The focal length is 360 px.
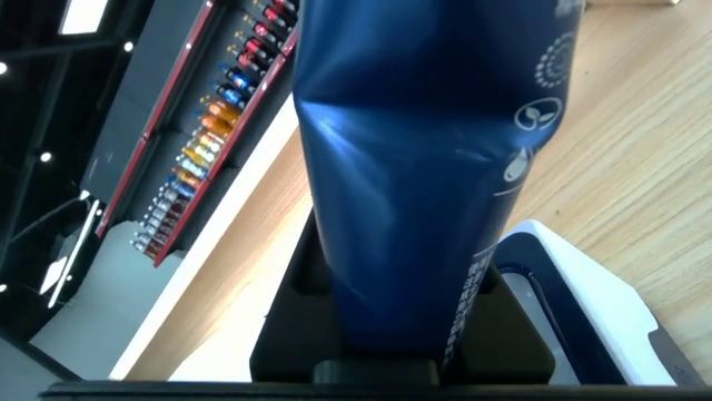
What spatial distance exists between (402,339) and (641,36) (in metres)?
0.335

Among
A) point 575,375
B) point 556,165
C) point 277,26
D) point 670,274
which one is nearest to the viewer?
point 575,375

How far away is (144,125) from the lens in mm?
1993

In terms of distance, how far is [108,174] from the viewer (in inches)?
84.11

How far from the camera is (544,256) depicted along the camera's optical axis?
0.141m

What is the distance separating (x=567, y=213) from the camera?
0.241 meters

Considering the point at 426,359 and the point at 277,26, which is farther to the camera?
the point at 277,26

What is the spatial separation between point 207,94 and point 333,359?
1966 millimetres

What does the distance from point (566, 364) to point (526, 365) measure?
65 mm

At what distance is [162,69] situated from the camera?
6.163 ft

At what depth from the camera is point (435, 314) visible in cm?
6.3

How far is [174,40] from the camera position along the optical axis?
1.832 metres

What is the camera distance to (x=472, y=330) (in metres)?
0.073

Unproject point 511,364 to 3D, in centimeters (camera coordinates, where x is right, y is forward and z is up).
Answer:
(2.9, 6.7, -3.1)

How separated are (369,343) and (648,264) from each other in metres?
0.180

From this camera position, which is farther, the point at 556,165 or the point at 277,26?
the point at 277,26

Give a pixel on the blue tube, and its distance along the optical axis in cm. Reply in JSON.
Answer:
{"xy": [433, 167], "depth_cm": 4.9}

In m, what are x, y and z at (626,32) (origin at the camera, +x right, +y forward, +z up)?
(0.219, 0.292, 0.134)

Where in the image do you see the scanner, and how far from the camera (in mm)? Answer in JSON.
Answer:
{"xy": [606, 306], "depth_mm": 122}
